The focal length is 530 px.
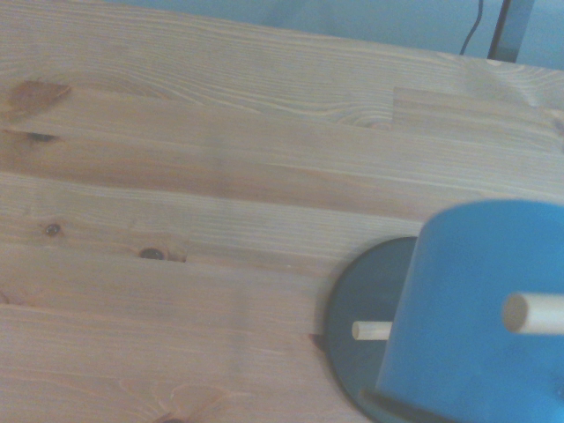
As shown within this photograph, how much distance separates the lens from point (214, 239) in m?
0.434

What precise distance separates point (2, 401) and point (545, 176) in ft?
1.573

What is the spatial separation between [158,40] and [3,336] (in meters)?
0.271

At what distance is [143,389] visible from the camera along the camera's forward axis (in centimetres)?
40.3

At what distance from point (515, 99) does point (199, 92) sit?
0.289 meters

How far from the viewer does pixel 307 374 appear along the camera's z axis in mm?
419

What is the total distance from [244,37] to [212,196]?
0.151m

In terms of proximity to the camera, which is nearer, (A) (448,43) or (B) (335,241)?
(B) (335,241)

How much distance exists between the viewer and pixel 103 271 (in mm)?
419

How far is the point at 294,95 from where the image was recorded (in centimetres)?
47.3

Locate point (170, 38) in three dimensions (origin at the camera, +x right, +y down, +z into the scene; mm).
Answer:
(-98, -153, 473)

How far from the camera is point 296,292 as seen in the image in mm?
432

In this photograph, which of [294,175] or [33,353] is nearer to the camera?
[33,353]

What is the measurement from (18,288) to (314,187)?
0.805ft

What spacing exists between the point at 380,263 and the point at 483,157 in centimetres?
14.4

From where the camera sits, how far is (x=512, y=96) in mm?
499

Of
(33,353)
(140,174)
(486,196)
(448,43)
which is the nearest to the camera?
(33,353)

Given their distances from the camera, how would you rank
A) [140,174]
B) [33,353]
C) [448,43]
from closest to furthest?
[33,353] < [140,174] < [448,43]

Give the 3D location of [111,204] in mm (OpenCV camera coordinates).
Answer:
(-137, -6, 432)

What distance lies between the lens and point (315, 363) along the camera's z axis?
42.1cm

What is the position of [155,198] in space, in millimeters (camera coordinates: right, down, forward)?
(-103, -10, 437)

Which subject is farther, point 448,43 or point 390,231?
point 448,43

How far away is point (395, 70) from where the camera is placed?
19.35 inches
